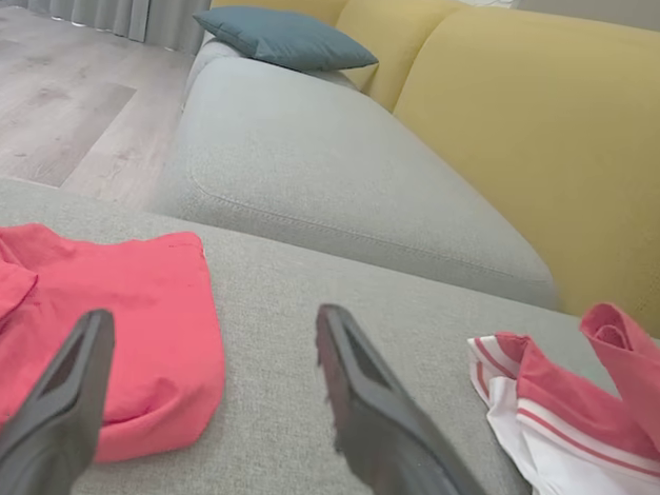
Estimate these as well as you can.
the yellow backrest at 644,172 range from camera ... 77.1 cm.
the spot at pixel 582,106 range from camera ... 92.2 cm.
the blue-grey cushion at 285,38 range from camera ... 166.2 cm.
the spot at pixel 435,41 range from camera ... 155.3 cm.
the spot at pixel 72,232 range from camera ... 36.2 cm.
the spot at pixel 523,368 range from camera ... 32.0 cm.
